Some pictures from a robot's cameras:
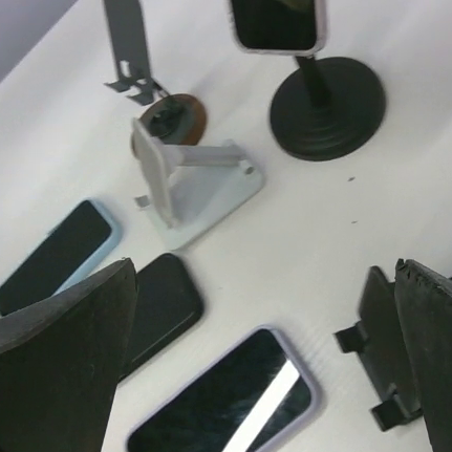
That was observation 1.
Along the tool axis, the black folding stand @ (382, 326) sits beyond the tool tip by 36 mm.
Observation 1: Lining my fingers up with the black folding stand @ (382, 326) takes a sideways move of 67 mm right.
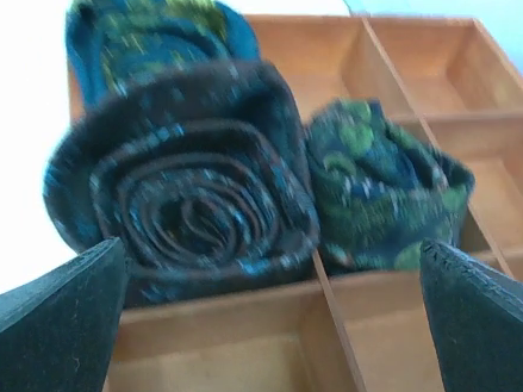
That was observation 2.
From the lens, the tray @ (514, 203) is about 308 mm away.
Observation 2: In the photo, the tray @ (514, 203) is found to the right of the gripper.
